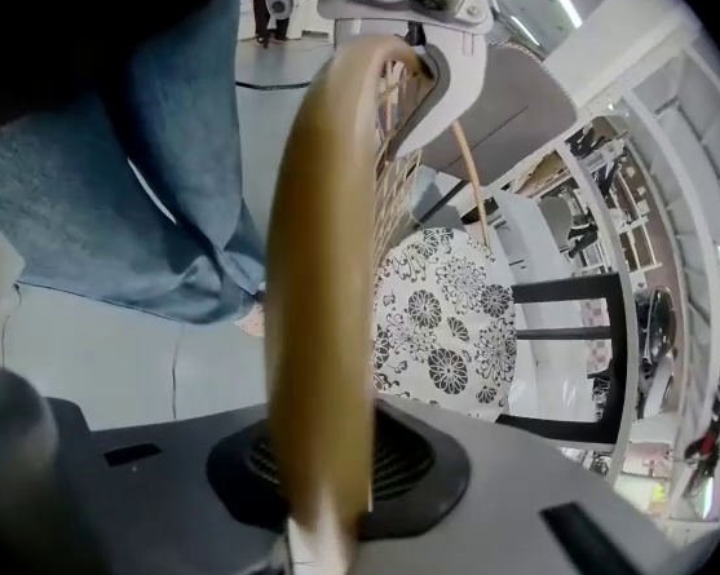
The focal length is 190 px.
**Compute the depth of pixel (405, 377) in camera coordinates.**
Depth: 29.5 cm.

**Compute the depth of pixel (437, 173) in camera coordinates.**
Depth: 125.4 cm.

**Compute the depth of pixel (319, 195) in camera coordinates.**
Depth: 6.5 cm.

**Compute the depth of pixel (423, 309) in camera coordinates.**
Depth: 36.7 cm.

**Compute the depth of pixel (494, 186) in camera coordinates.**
Depth: 92.7 cm.

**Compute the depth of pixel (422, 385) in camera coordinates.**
Depth: 29.7 cm.

